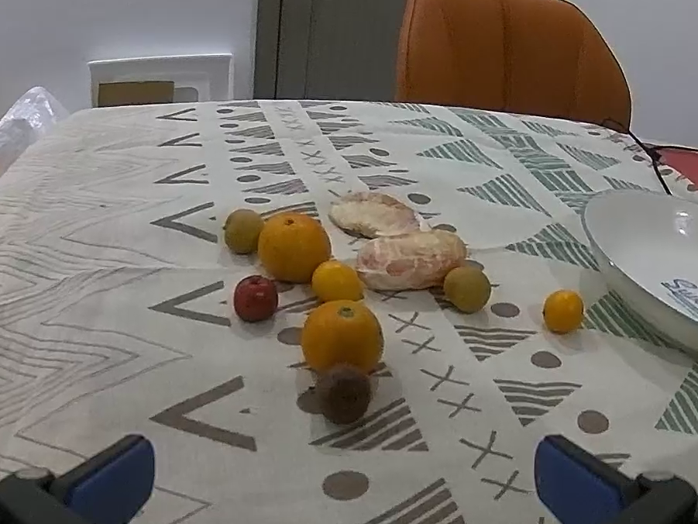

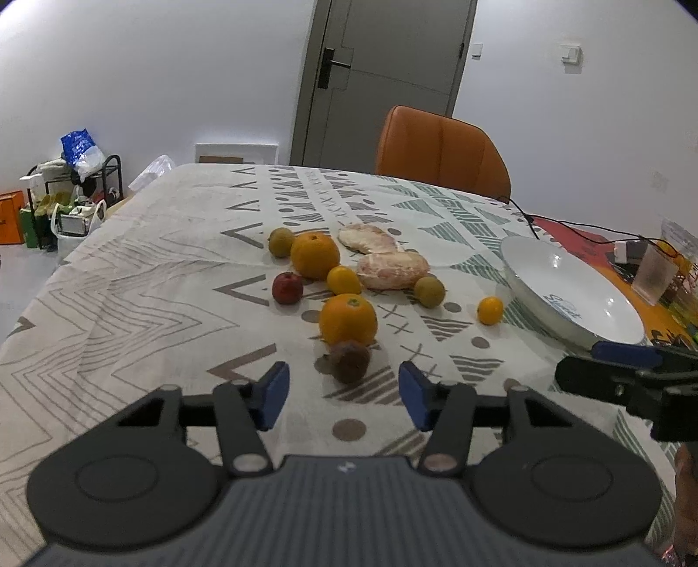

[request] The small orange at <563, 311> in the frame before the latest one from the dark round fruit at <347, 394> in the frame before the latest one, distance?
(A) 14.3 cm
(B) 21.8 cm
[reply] A
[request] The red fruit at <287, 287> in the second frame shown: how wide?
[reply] 2.3 cm
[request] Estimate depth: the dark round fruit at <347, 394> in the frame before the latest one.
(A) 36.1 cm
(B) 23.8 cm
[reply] B
